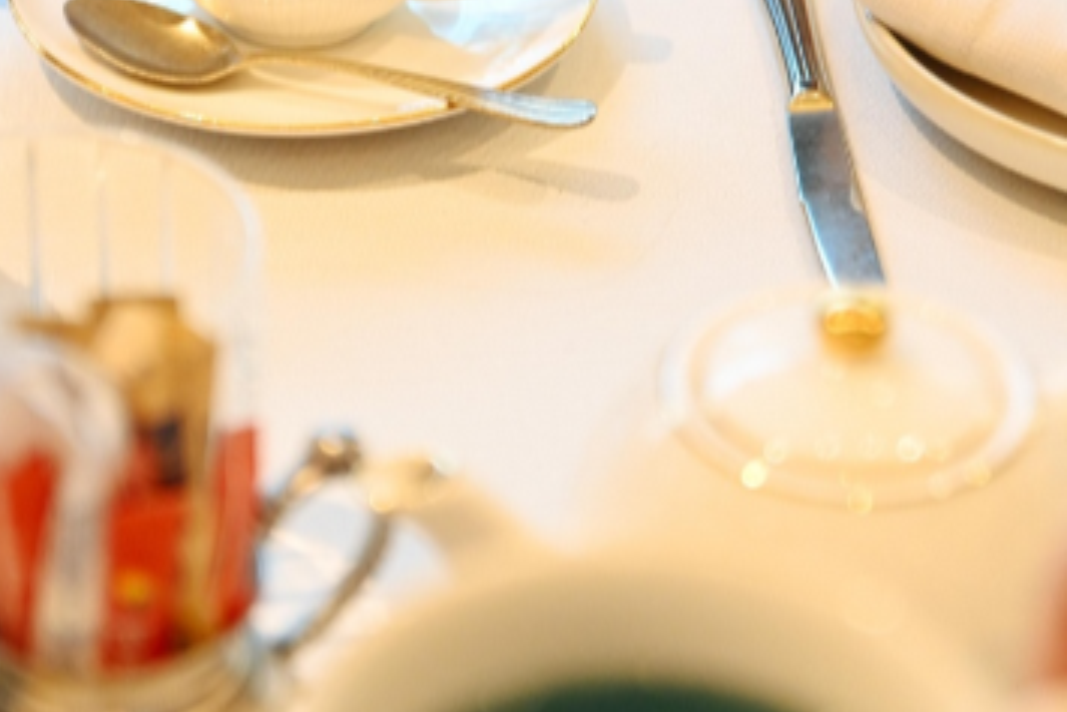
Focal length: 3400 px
how far away is the silver spoon on saucer at pixel (223, 55) from the glass tumbler at pixel (76, 497)
Give it in cm. Answer: I'd say 28 cm.
So how far away from us is the saucer at pixel (290, 88) in this picture, in cm? Answer: Close to 85 cm.
What's the depth of the glass tumbler at pixel (76, 497) in this frame, in cm? Answer: The depth is 59 cm.
